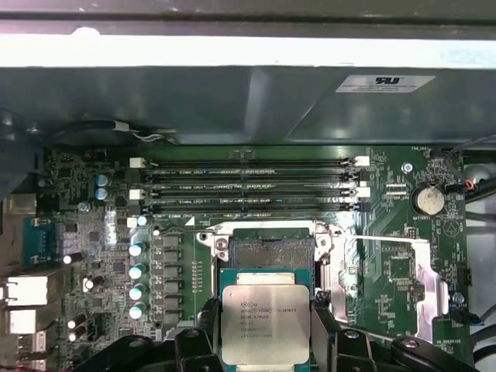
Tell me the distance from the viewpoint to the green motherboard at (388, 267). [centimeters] 21.9 centimeters
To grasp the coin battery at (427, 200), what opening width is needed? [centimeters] 2.4 centimeters
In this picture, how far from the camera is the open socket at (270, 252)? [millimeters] 213 millimeters
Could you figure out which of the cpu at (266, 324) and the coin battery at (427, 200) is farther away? the coin battery
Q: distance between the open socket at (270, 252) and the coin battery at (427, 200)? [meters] 0.117 meters
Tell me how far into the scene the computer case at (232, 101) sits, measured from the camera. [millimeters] 131 millimeters
